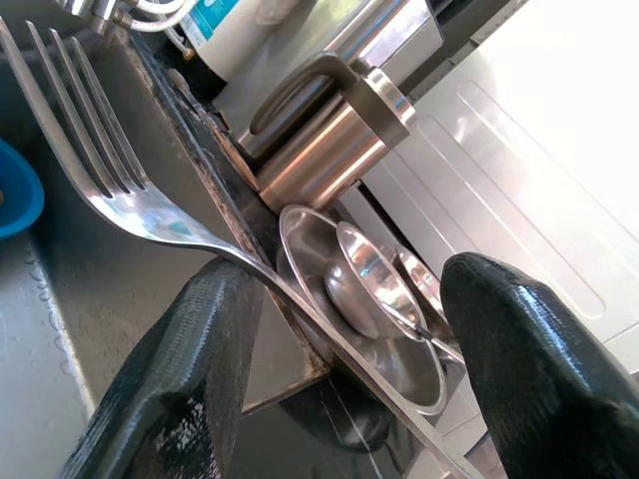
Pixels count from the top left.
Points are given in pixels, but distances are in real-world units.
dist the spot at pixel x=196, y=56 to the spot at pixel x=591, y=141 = 56.0 centimeters
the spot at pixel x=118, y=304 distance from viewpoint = 36.2 centimeters
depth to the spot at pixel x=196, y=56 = 45.7 centimeters
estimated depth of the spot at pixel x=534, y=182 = 60.2 centimeters
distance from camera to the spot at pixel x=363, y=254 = 41.6 centimeters
